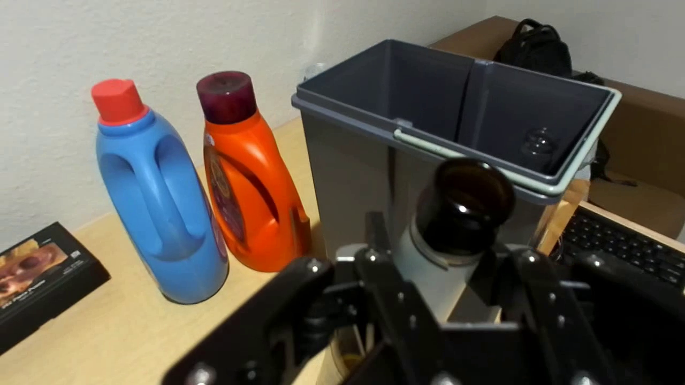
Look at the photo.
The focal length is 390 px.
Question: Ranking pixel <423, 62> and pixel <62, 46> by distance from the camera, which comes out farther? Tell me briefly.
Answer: Pixel <62, 46>, by depth.

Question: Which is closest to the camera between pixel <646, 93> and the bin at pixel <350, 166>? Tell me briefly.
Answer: It looks like the bin at pixel <350, 166> is nearer.

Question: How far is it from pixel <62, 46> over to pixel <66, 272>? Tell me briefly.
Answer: I get 34 cm.

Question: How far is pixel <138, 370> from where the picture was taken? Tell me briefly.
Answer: About 52 cm from the camera.

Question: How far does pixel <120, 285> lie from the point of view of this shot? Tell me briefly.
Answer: Its depth is about 62 cm.

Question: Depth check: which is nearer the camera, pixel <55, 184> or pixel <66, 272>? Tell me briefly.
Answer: Pixel <66, 272> is nearer.

